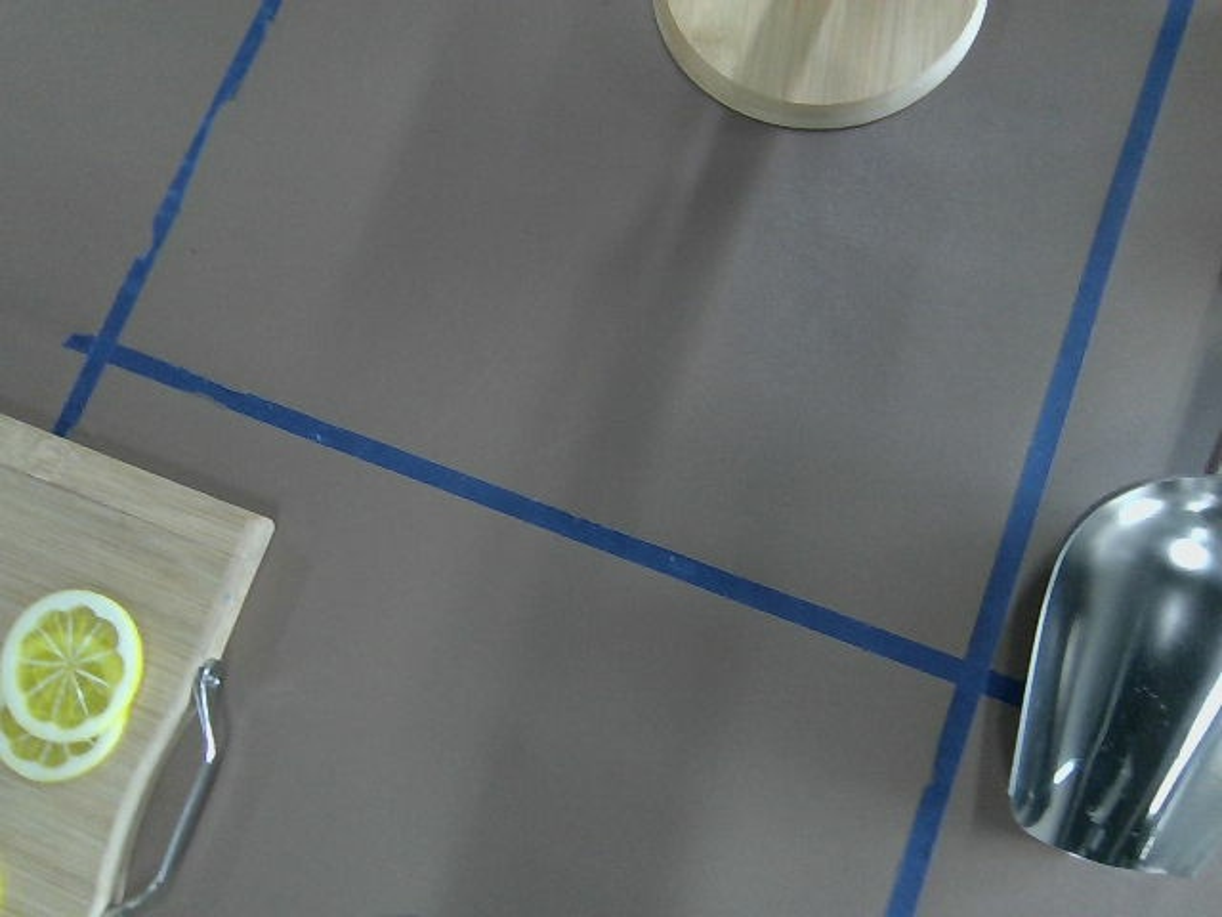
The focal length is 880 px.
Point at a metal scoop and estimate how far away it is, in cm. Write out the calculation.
Position in the image: (1117, 759)
Opposite edges: (1116, 495), (1116, 866)
Size in pixels = 866 − 495 = 371 px
Real size ≈ 13.2 cm
Distance from the camera = focal length × real size ÷ size in pixels = 880 × 13.2 ÷ 371 = 31.3 cm
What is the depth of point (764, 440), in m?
0.37
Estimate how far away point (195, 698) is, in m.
0.36
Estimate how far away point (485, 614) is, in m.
0.36
